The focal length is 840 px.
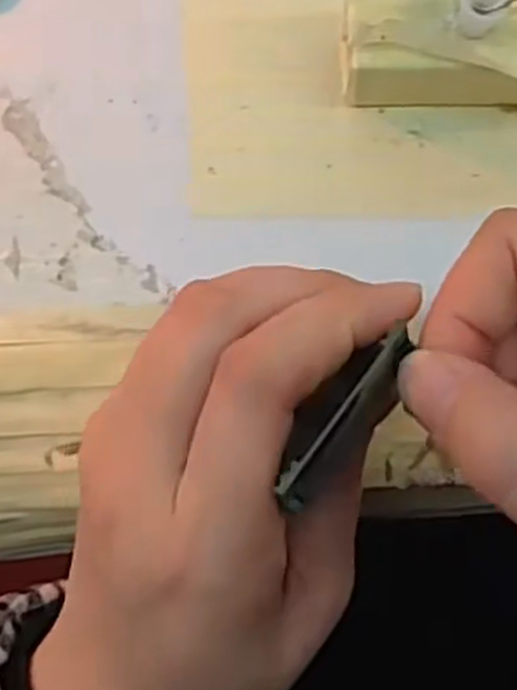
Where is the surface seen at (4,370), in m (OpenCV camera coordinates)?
(-0.078, 0.007, 0.276)

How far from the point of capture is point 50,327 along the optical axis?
10.99 inches

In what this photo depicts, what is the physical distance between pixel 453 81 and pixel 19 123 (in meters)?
0.145

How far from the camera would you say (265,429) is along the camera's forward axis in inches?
6.84

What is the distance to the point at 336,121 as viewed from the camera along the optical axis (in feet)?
0.907

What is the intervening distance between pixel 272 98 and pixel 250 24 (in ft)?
0.091

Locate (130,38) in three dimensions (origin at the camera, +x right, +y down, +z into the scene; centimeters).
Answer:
(-4.4, -10.5, 28.4)

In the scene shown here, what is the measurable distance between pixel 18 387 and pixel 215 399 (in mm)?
117

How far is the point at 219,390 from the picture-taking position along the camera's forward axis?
17.8 centimetres

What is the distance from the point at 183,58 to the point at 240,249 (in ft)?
0.229

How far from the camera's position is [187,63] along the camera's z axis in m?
0.281

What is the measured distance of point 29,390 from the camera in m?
0.276

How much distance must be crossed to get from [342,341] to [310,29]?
0.484 feet

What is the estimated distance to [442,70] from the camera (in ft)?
0.796

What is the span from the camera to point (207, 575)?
0.580ft

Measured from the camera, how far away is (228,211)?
0.908 feet

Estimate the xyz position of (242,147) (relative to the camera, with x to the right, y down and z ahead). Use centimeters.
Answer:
(-0.5, -6.6, 27.8)

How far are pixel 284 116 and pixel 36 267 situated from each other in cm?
9.5
